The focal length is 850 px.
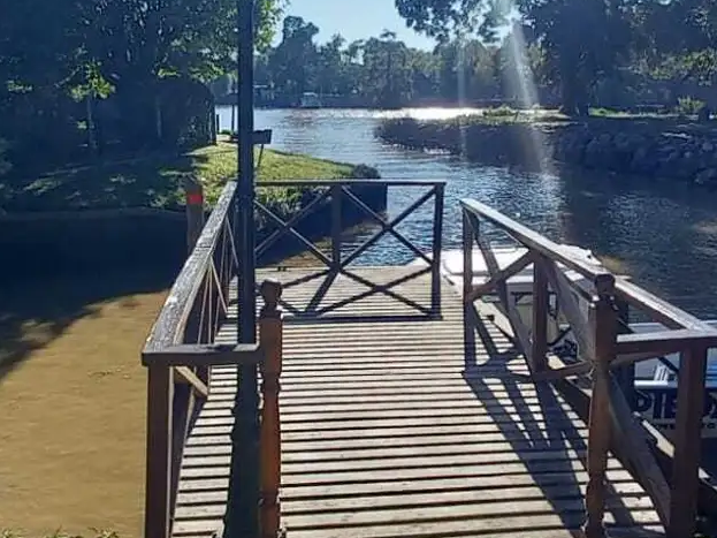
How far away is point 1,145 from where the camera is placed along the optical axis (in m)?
14.0

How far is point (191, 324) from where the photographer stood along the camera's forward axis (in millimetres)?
5116

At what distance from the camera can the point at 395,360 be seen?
637cm

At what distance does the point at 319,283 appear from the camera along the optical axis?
8.77 metres

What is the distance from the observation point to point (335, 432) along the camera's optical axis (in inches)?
197

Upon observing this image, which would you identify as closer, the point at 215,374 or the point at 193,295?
the point at 193,295

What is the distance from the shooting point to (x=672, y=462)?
4.00 meters

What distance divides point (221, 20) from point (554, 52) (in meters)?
25.4

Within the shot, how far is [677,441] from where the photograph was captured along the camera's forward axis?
144 inches

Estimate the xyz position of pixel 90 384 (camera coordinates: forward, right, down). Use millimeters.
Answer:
(8718, -2771, 1185)

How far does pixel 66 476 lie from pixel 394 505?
3.53 metres

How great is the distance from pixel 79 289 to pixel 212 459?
8756mm

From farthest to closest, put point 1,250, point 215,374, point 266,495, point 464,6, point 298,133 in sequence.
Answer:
point 298,133 → point 464,6 → point 1,250 → point 215,374 → point 266,495

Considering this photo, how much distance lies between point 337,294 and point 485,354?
2235 millimetres

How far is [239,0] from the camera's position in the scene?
12.4ft

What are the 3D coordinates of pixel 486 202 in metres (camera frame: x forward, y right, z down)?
(23.50, 3.53, -1.86)

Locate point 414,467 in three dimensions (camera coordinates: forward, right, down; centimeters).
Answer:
(457, 30, 105)

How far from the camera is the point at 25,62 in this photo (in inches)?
684

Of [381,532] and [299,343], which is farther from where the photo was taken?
[299,343]

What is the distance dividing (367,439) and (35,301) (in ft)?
28.2

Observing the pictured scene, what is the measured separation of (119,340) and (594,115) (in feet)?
132

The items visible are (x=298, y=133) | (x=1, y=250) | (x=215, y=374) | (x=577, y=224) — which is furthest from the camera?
(x=298, y=133)

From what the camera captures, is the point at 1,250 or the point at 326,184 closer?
the point at 326,184
